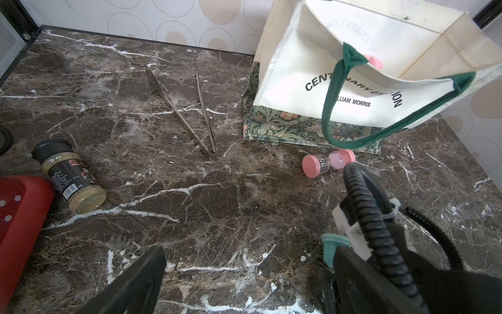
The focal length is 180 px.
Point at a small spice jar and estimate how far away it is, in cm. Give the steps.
Pixel: (79, 188)
Edges: (44, 141), (94, 209)
Span in the image = √((94 - 44)² + (209 - 141)²) = 84 px
Physical span ≈ 11.4 cm
Distance = focal length × physical span / span in the image = 180 × 11.4 / 84 = 24.4 cm
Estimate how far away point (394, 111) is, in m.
0.320
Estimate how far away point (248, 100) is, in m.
0.406
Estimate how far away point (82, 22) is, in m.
0.423
